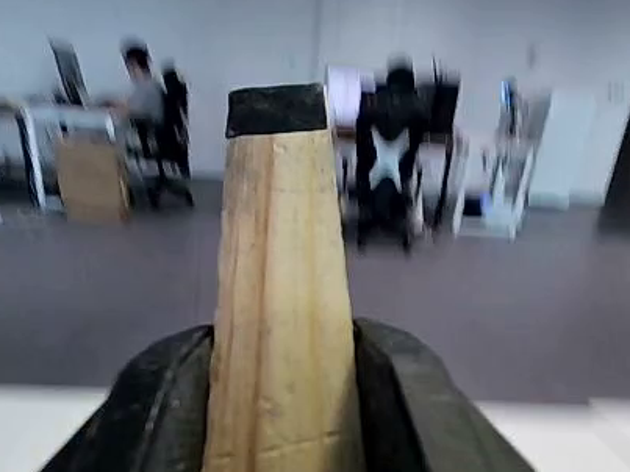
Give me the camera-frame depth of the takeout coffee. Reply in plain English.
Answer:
I can't find the takeout coffee in this picture.
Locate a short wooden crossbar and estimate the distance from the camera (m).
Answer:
(280, 371), 0.078 metres
